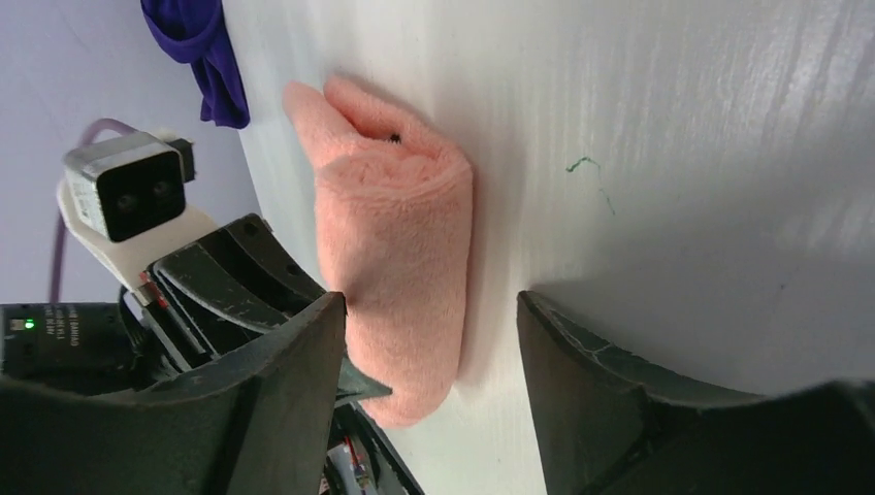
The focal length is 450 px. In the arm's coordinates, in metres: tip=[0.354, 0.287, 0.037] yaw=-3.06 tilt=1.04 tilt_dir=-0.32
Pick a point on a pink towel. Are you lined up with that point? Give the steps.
Pink towel: at (393, 170)
Spot straight below the gripper: (497, 273)
Gap right in the image ≈ -0.032 m
Gap up in the image ≈ 0.034 m
Image right, in the arm's axes = (cos(yaw), sin(yaw)) = (cos(-3.06), sin(-3.06)) = (-0.997, -0.082)
Image up, in the arm's axes = (-sin(yaw), cos(yaw)) = (0.082, -0.997)
Move = gap right × image right + gap up × image up = -0.032 × (-0.997, -0.082) + 0.034 × (0.082, -0.997) = (0.035, -0.031) m
New position = tip + move = (0.354, 0.287) + (0.035, -0.031) = (0.389, 0.256) m
Length of the move = √(0.035² + (-0.031)²) = 0.047 m
Lined up (within 0.02 m)? 0.047 ≥ 0.02, so no
